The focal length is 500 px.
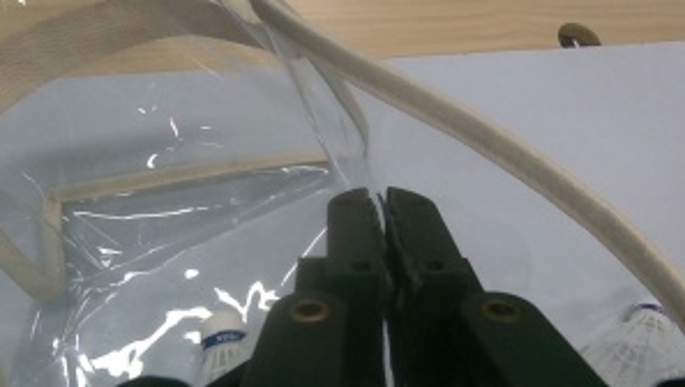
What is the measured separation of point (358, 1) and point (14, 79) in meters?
0.300

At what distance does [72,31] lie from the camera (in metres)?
0.228

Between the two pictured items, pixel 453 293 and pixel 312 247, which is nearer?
pixel 453 293

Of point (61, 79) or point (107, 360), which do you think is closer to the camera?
point (107, 360)

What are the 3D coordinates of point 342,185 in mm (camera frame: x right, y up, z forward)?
(0, 6, 345)

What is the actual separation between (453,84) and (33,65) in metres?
0.295

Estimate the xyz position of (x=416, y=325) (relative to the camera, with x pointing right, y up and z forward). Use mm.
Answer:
(11, -20, 76)

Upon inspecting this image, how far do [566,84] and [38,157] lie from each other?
411mm

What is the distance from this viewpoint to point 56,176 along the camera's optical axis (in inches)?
11.68

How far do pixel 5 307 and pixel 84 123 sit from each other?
12.0 centimetres

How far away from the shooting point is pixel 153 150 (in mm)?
319

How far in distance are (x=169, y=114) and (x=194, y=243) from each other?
92mm

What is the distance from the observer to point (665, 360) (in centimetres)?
35.3

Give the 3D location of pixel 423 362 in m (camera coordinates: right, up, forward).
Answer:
(0.012, -0.026, 0.077)

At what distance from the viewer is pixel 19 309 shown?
26.6 centimetres

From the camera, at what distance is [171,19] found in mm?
233

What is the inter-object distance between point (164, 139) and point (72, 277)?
10.3 cm

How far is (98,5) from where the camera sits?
0.226m

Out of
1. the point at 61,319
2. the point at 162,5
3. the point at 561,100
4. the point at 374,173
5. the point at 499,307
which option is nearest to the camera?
the point at 499,307

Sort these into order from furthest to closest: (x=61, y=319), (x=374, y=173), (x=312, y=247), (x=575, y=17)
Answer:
(x=575, y=17), (x=374, y=173), (x=312, y=247), (x=61, y=319)

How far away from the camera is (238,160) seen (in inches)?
13.06

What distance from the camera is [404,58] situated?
40.4cm

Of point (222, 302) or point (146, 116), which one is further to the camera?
point (146, 116)
